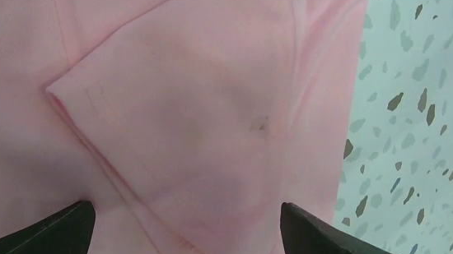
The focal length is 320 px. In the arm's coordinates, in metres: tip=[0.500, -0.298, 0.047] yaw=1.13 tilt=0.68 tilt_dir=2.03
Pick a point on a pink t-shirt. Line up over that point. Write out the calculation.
Pink t-shirt: pixel (168, 90)
Where the gripper would land: (171, 193)
Offset right in the image ≈ 0.000 m
Offset up in the image ≈ 0.052 m
Image right, in the arm's axes = (cos(yaw), sin(yaw)) = (cos(1.13), sin(1.13)) = (0.427, 0.904)
Image up, in the arm's axes = (-sin(yaw), cos(yaw)) = (-0.904, 0.427)
Move = offset right * image right + offset up * image up = 0.000 * (0.427, 0.904) + 0.052 * (-0.904, 0.427) = (-0.047, 0.022) m
Goal = tip + move = (0.500, -0.298) + (-0.047, 0.022) = (0.453, -0.276) m
Distance to move = sqrt((-0.047)^2 + 0.022^2) = 0.052 m
Lined up before the move (within 0.02 m)? 0.052 >= 0.02, so no
